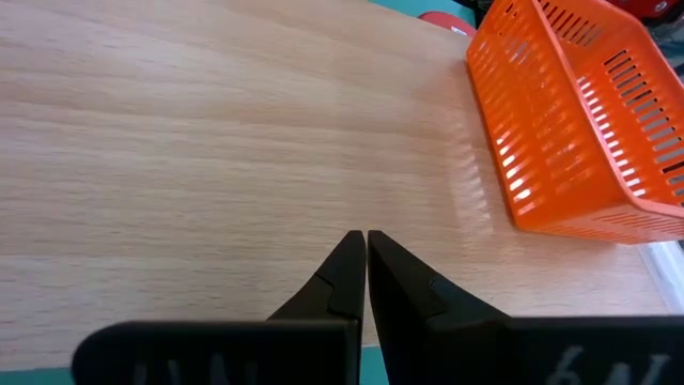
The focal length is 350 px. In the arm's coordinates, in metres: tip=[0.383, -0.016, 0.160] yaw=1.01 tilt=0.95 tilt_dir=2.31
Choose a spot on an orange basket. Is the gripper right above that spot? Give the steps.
Orange basket: pixel (613, 170)
Where the gripper would land: (350, 269)
Offset right in the picture: about 0.081 m
Offset up in the picture: about 0.031 m
Picture right, in the arm's axes = (cos(yaw), sin(yaw)) = (cos(1.01), sin(1.01)) = (0.532, 0.847)
Picture up, in the arm's axes = (-sin(yaw), cos(yaw)) = (-0.847, 0.532)
Move = offset right * picture right + offset up * picture up = 0.081 * (0.532, 0.847) + 0.031 * (-0.847, 0.532) = (0.017, 0.085) m
Target = tip + move = (0.383, -0.016) + (0.017, 0.085) = (0.400, 0.069) m
Distance to move = sqrt(0.017^2 + 0.085^2) = 0.087 m
Lined up (within 0.02 m)? 0.087 >= 0.02, so no
